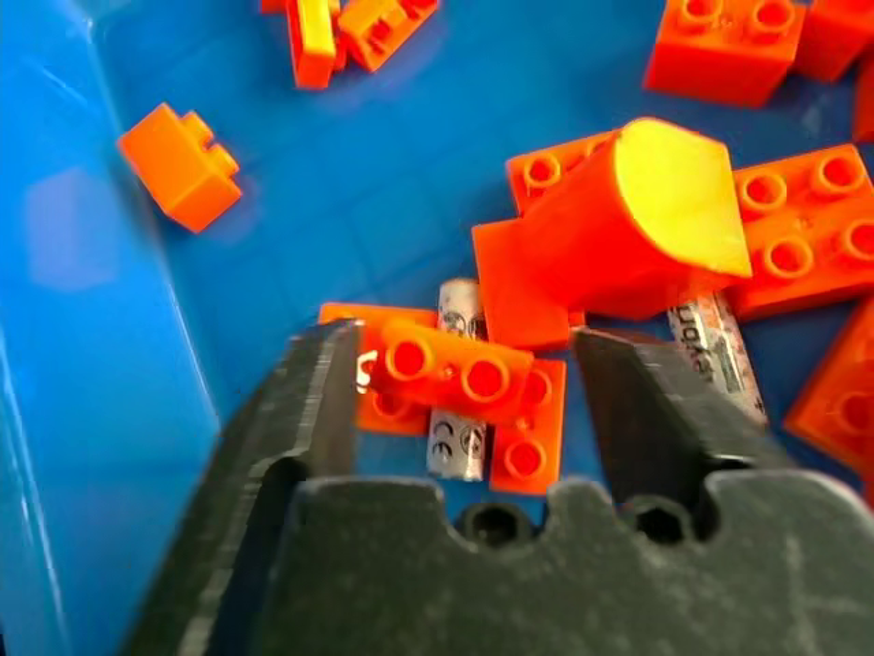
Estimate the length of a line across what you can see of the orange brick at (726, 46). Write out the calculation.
Actual size ≈ 3.2 cm
Opposite edges: (658, 35), (794, 58)
Apparent size = √((794 - 658)² + (58 - 35)²) = 138 px
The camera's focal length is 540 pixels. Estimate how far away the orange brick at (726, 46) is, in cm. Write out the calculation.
Depth = focal length · actual size / apparent size = 540 · 3.2 / 138 = 12.5 cm
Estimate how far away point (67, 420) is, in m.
0.11
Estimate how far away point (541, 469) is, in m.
0.12
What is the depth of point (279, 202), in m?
0.16
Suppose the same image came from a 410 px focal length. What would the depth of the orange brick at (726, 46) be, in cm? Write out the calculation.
Depth = focal length · actual size / apparent size = 410 · 3.2 / 138 = 9.5 cm
